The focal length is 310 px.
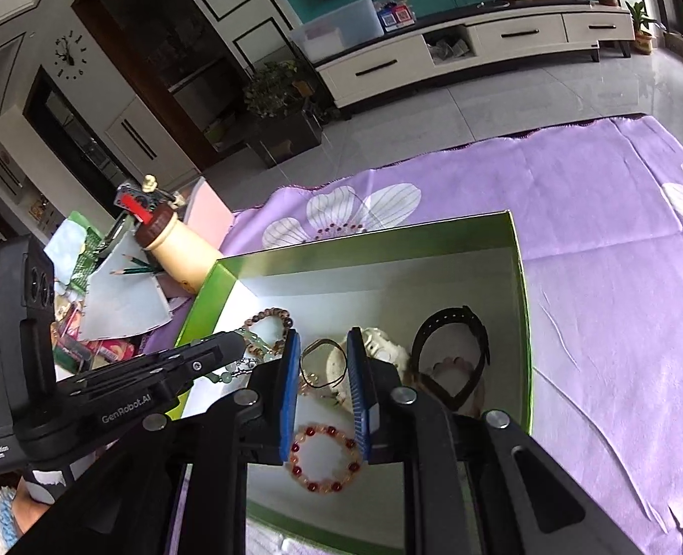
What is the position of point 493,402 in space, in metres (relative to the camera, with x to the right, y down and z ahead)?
(0.102, 0.084, 0.175)

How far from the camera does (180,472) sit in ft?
0.20

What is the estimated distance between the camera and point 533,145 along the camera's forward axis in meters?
0.29

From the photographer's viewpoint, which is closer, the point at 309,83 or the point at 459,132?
the point at 459,132

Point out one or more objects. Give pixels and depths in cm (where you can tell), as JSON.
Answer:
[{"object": "pale green bead bracelet", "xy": [231, 377]}, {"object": "black watch", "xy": [450, 315], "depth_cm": 22.0}, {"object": "red bead bracelet", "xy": [326, 487]}]

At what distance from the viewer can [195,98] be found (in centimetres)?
247.7

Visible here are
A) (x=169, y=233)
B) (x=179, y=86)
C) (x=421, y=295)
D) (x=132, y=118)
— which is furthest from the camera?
(x=179, y=86)

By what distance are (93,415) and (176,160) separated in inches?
111.84

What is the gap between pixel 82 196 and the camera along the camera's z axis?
8.589ft

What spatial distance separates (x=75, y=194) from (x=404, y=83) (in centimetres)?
367.9

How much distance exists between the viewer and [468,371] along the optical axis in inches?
7.71

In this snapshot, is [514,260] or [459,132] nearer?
[514,260]

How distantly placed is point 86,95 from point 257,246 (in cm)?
295.4

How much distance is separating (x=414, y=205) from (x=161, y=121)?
8.446 feet

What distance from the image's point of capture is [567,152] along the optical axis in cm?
26.2

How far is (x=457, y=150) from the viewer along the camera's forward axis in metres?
0.35

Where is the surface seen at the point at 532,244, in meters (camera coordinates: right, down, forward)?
(0.168, -0.027, 0.231)

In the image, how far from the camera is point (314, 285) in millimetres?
297
